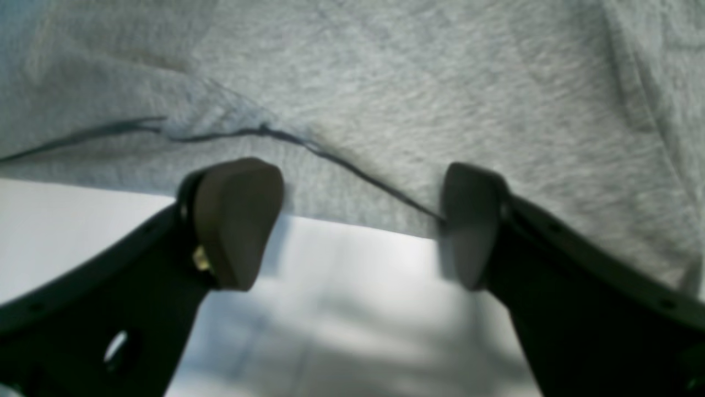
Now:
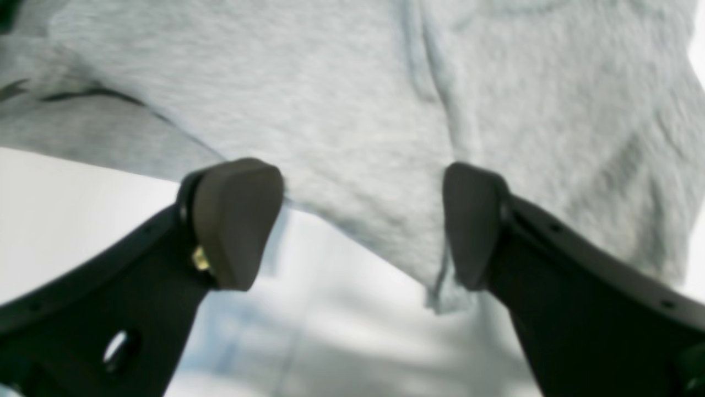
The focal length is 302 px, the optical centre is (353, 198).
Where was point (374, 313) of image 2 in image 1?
[372, 318]
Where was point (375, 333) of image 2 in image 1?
[374, 337]
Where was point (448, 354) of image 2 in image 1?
[440, 355]
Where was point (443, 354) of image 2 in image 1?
[435, 355]
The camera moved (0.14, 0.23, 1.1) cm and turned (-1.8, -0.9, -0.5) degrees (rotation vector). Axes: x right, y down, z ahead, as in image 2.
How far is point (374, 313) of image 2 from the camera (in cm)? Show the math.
In image 1: (372, 318)
Lens distortion: small
Without the rotation = (372, 318) rotated by (1.8, 0.9, 0.5) degrees = (376, 307)
Parallax in y = 307 - 313 = -6 px, too small to triangulate
Depth by eye: about 10.8 cm
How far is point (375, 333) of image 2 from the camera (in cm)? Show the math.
In image 1: (374, 337)
Lens distortion: small
Without the rotation = (374, 337) rotated by (1.8, 0.9, 0.5) degrees = (377, 326)
Parallax in y = 326 - 333 = -7 px, too small to triangulate
Depth by eye: about 10.7 cm
